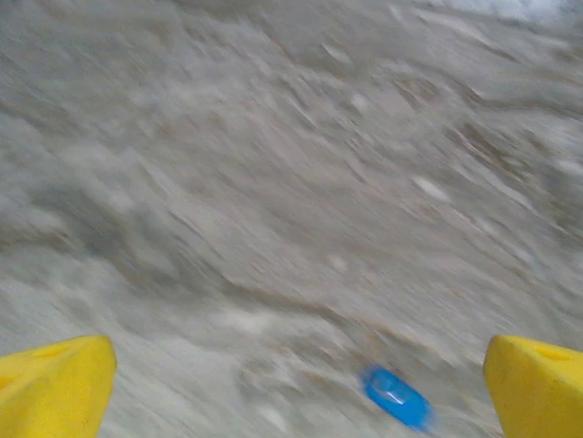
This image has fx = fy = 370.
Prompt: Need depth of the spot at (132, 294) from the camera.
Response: 263 millimetres

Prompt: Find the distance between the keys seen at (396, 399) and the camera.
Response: 244 millimetres

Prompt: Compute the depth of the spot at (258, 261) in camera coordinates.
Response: 283 millimetres

